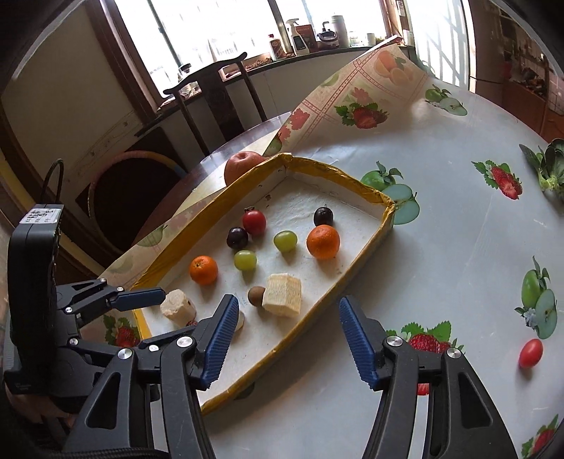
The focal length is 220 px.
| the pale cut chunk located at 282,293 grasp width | 3.4 centimetres |
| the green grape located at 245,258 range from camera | 23.9 centimetres |
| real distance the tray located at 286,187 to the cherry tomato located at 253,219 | 8.4 centimetres |
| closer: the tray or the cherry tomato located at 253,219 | the cherry tomato |
